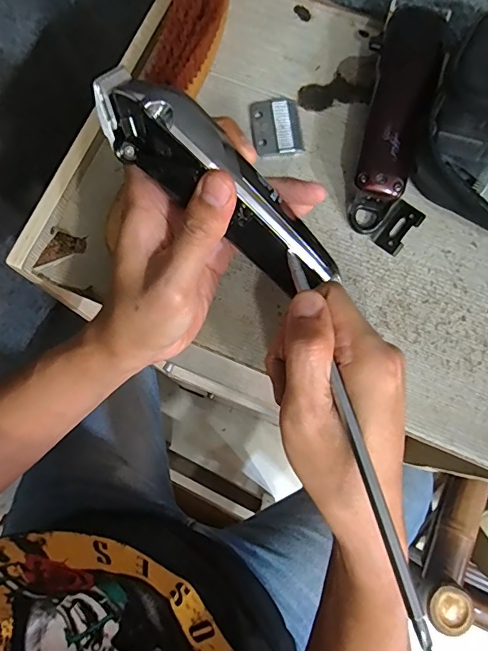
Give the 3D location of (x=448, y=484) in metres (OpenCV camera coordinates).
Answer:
(0.352, 0.274, 0.788)

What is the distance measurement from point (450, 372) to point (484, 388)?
0.02 meters

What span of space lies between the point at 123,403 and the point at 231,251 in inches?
16.78

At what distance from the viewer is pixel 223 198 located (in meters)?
0.23

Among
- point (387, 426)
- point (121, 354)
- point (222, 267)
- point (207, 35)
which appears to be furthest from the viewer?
point (207, 35)

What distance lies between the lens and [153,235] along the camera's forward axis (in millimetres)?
251

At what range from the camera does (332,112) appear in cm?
35.8

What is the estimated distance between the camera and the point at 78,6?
1.740ft

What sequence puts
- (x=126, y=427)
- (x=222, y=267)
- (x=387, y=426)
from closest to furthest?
(x=387, y=426), (x=222, y=267), (x=126, y=427)

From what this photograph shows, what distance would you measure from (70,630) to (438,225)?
0.37 metres

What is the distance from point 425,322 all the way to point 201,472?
2.694 feet

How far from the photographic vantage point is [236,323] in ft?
1.06

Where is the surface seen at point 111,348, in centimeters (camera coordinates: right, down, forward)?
(-7.9, 1.4, 27.3)

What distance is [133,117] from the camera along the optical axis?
223mm

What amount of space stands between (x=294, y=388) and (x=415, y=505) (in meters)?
0.57

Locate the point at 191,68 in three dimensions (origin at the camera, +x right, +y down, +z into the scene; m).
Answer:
(-0.038, -0.188, 0.334)

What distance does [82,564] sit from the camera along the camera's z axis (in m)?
0.36

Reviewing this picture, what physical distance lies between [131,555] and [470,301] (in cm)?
35.4

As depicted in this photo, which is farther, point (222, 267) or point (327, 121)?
point (327, 121)

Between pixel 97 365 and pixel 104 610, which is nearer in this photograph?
pixel 97 365

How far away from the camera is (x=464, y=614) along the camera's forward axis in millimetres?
668

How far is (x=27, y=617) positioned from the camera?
26.7 centimetres

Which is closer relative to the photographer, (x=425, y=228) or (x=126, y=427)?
(x=425, y=228)
